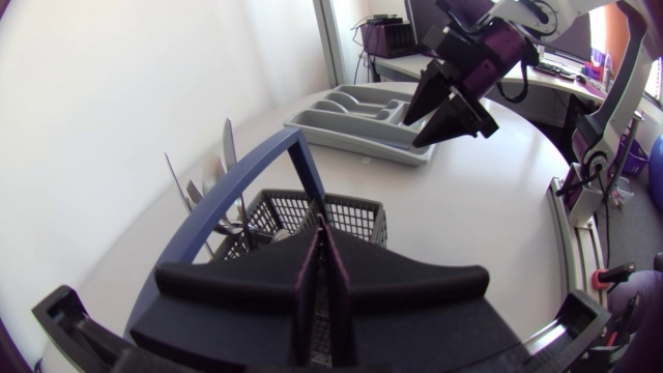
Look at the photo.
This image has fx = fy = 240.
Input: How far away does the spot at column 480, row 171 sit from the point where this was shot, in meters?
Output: 0.384 m
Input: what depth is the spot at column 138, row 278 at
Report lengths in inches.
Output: 12.9 in
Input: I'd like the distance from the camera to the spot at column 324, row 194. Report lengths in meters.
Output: 0.255 m
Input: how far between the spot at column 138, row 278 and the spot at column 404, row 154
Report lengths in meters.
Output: 0.585 m
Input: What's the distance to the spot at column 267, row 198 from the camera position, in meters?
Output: 0.281 m
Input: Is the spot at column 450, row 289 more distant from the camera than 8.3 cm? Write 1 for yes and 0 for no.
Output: 0
